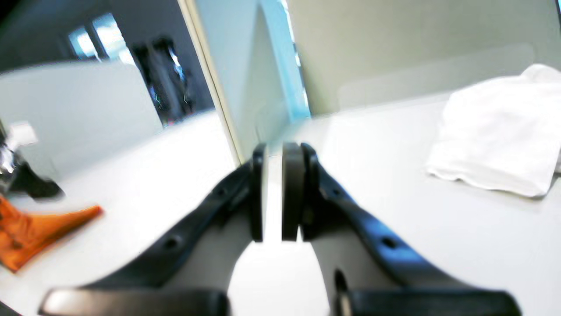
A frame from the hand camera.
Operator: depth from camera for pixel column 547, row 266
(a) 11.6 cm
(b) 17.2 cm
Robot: (b)
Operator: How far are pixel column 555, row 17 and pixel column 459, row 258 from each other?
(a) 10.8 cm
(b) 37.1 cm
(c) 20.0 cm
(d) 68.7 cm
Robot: (d)
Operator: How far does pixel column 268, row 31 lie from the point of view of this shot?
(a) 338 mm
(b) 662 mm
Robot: (b)
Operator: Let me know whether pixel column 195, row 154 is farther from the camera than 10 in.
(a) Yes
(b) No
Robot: (a)
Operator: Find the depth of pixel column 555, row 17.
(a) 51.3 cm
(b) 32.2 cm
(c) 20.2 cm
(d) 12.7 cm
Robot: (a)
